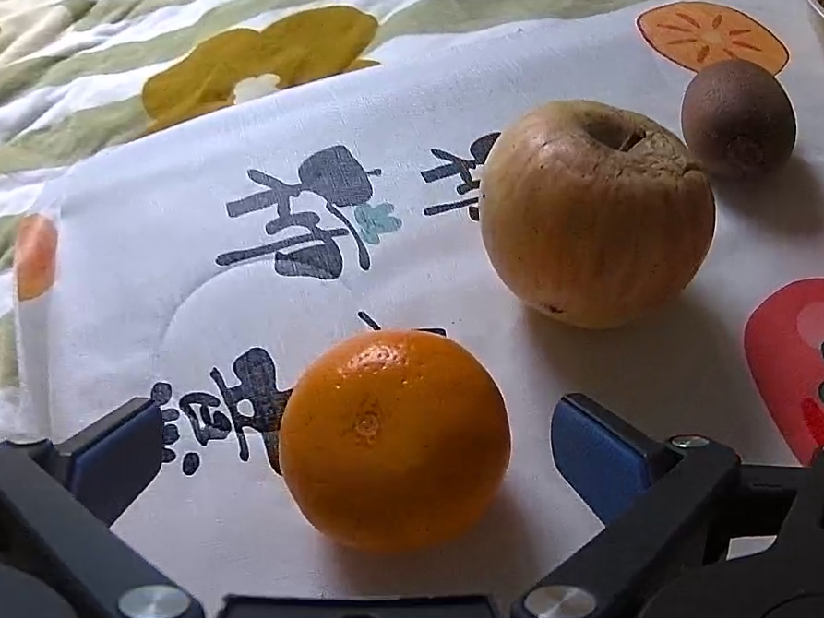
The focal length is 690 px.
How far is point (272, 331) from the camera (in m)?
0.234
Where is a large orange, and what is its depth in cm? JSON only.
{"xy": [397, 441], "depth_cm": 15.7}
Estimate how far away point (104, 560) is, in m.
0.069
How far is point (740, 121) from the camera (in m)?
0.236
